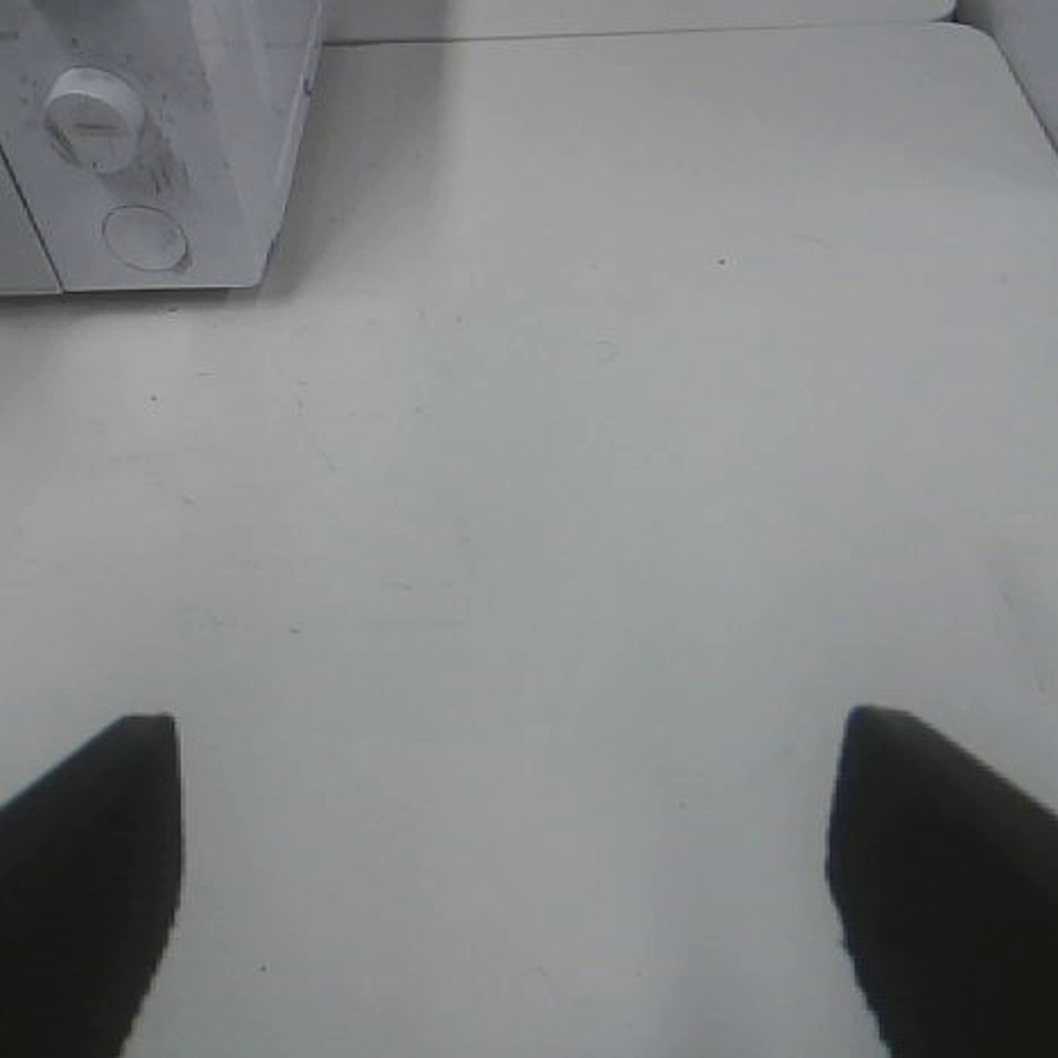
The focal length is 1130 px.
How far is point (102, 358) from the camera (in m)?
0.522
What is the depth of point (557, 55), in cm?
67.3
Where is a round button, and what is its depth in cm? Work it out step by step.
Pixel: (96, 118)
Edges: (79, 166), (109, 74)
Apparent size = sqrt((109 - 79)^2 + (166 - 74)^2) = 97 px
True size ≈ 3.8 cm
Distance = focal length * true size / apparent size = 1130 * 3.8 / 97 = 44.3 cm
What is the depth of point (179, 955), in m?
0.353
